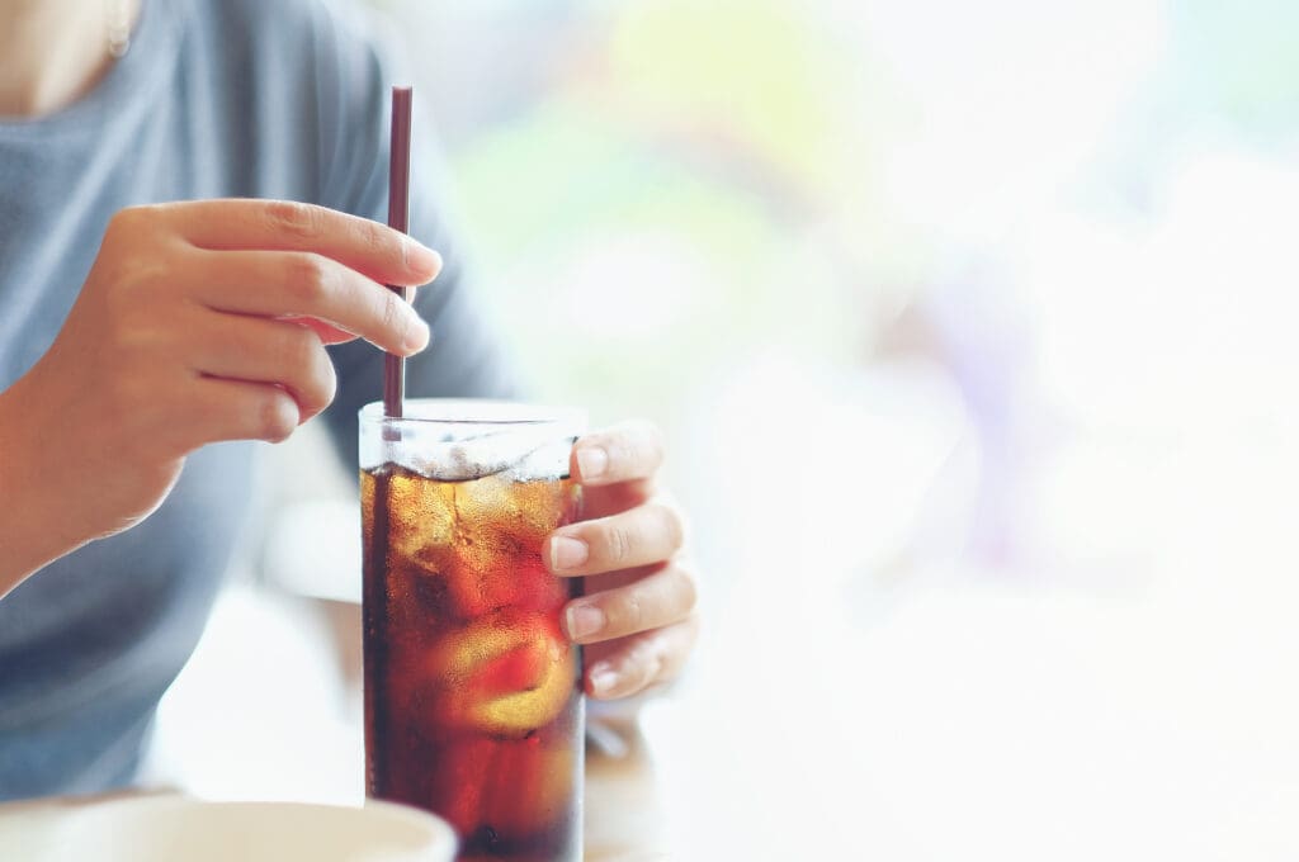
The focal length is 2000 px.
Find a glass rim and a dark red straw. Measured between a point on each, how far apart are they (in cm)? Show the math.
Glass rim: at (475, 412), depth ≈ 62.2 cm
Dark red straw: at (401, 225), depth ≈ 58.9 cm
Difference in the image plane ≈ 5.8 cm
Depth difference = 62.2 - 58.9 = 3.3 cm
Straight-line distance = sqrt(difference in the image plane^2 + depth difference^2) = sqrt(5.8^2 + 3.3^2) = 6.7 cm
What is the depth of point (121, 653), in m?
0.796
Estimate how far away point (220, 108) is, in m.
0.860
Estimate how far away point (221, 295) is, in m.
0.557
